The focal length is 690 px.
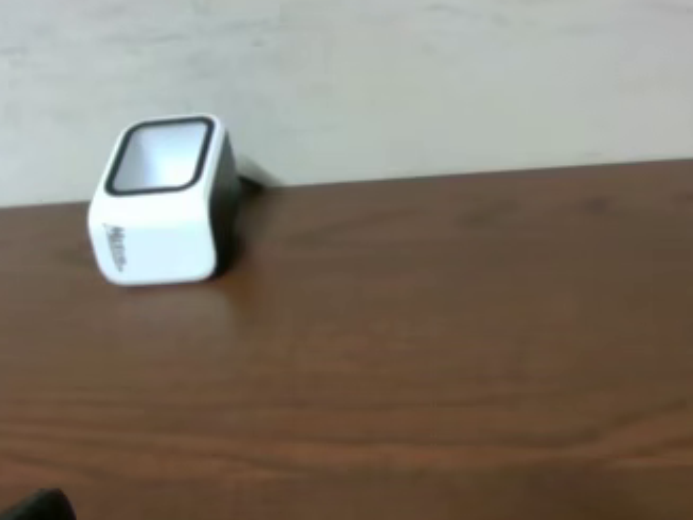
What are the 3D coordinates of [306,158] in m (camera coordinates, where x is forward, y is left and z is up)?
(0.614, 0.033, 0.089)

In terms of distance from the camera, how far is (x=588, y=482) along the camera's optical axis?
0.30 m

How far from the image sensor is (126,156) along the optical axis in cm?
52.7

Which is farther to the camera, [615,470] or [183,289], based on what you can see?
[183,289]

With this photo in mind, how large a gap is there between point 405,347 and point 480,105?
0.834ft

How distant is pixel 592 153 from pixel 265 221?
282mm

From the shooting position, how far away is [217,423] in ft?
1.22

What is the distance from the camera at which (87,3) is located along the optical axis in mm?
573

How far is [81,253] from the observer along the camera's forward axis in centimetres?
57.7

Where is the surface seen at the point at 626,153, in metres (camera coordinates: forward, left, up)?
(0.571, -0.239, 0.090)

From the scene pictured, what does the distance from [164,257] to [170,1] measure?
21.2 cm

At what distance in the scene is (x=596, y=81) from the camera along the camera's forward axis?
0.54 metres

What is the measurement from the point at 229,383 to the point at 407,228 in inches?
7.96

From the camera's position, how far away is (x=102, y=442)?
1.222 feet

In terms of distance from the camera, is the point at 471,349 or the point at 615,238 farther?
the point at 615,238

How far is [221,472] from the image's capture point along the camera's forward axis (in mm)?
339

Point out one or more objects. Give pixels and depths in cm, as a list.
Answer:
- pale wall (588, 18): 52.1 cm
- bench (588, 336): 38.7 cm

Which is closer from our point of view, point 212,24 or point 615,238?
point 615,238
